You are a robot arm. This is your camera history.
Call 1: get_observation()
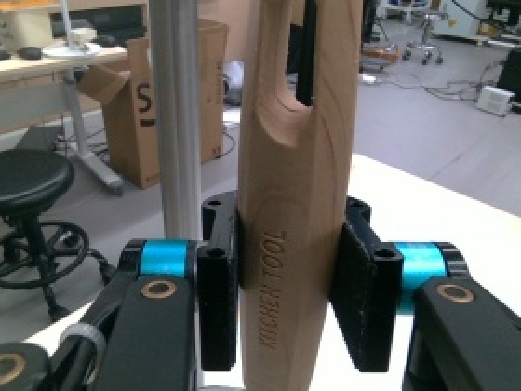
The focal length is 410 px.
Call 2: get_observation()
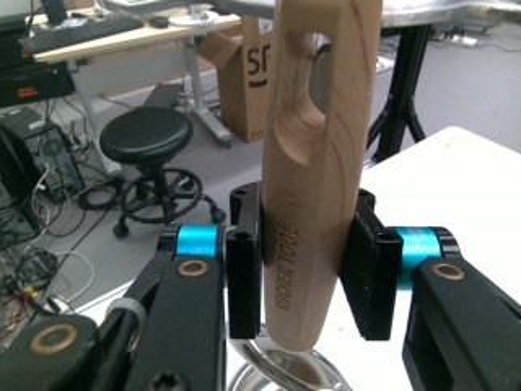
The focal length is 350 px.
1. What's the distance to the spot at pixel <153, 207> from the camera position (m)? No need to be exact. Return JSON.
{"value_m": 1.5}
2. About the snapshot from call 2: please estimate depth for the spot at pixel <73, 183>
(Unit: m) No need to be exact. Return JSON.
{"value_m": 1.6}
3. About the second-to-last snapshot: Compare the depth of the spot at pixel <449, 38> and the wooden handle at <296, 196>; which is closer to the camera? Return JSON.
{"value": "wooden handle at <296, 196>"}
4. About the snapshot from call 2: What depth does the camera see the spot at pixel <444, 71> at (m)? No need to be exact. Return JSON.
{"value_m": 2.6}
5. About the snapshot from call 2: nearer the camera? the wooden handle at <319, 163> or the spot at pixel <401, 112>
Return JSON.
{"value": "wooden handle at <319, 163>"}
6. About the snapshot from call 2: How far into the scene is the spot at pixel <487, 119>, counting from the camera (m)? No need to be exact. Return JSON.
{"value_m": 2.0}
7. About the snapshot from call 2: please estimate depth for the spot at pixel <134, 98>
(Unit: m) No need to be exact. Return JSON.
{"value_m": 2.3}
